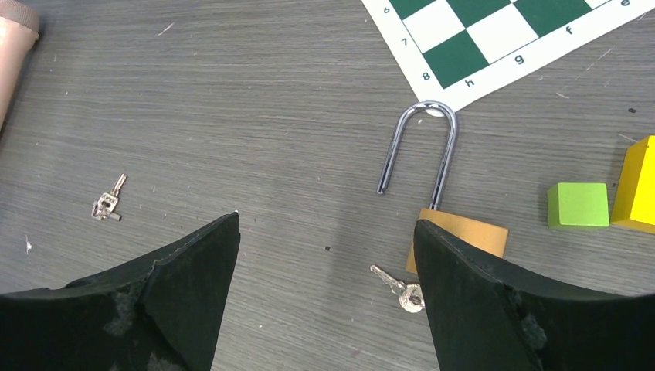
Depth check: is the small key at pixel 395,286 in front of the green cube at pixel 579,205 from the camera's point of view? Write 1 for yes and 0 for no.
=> 0
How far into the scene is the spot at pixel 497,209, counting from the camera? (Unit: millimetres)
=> 227 mm
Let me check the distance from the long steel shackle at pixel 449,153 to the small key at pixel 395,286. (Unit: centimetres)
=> 10.2 cm
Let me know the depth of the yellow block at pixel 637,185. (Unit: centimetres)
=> 18.4 cm
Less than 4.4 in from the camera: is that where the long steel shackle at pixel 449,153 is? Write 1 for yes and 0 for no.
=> 0
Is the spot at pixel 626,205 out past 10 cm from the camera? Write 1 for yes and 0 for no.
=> 1
